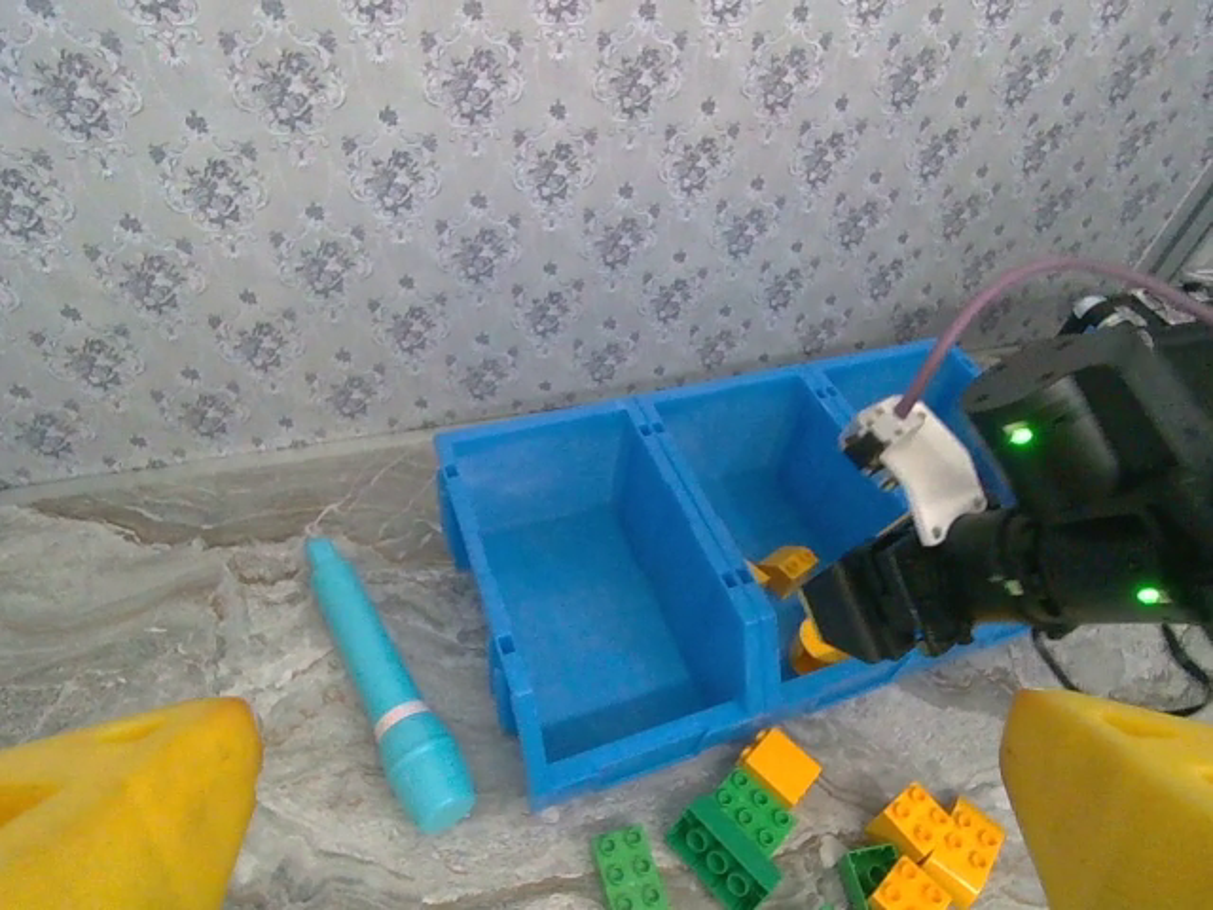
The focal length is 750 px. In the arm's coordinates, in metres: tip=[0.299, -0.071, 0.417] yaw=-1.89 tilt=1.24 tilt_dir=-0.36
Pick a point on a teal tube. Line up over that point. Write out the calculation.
Teal tube: pixel (389, 692)
Going straight down, the gripper lands: below the picture
Offset right in the picture ≈ -0.113 m
Offset up in the picture ≈ 0.185 m
Picture right, in the arm's axes = (cos(yaw), sin(yaw)) = (cos(-1.89), sin(-1.89)) = (-0.314, -0.949)
Picture up, in the arm's axes = (-sin(yaw), cos(yaw)) = (0.949, -0.314)
Move = offset right × picture right + offset up × picture up = -0.113 × (-0.314, -0.949) + 0.185 × (0.949, -0.314) = (0.211, 0.049) m
New position = tip + move = (0.299, -0.071) + (0.211, 0.049) = (0.510, -0.022) m
Length of the move = √(0.211² + 0.049²) = 0.217 m
Lined up before moving (within 0.02 m)? 0.217 ≥ 0.02, so no
